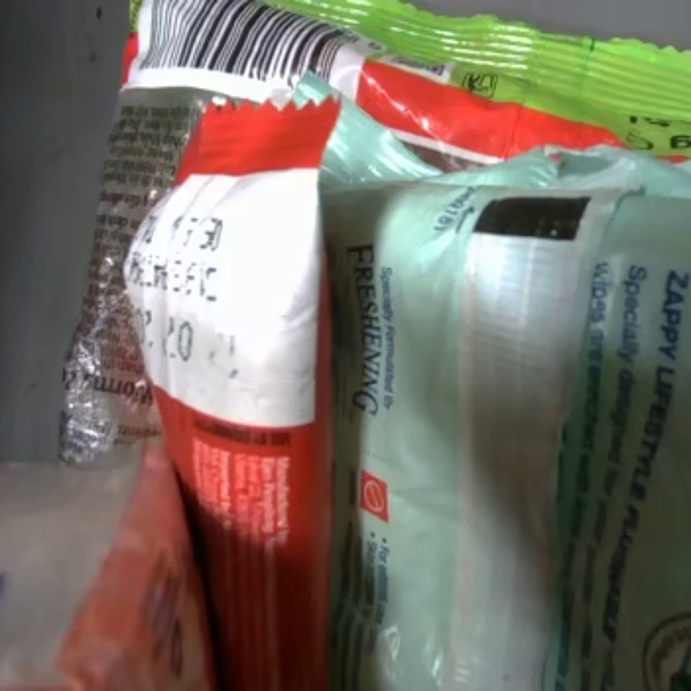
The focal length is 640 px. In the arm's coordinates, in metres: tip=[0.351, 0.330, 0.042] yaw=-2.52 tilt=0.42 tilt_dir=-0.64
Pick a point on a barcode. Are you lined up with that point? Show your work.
Barcode: at (243, 38)
Where the gripper would land: (428, 540)
Gap right in the image ≈ -0.027 m
Gap up in the image ≈ 0.081 m
Image right, in the arm's axes = (cos(yaw), sin(yaw)) = (cos(-2.52), sin(-2.52)) = (-0.813, -0.582)
Image up, in the arm's axes = (-sin(yaw), cos(yaw)) = (0.582, -0.813)
Move = gap right × image right + gap up × image up = -0.027 × (-0.813, -0.582) + 0.081 × (0.582, -0.813) = (0.069, -0.050) m
Goal = tip + move = (0.351, 0.330) + (0.069, -0.050) = (0.420, 0.280) m
Distance to move = √(0.069² + (-0.050)²) = 0.085 m
Lined up (within 0.02 m)? 0.085 ≥ 0.02, so no
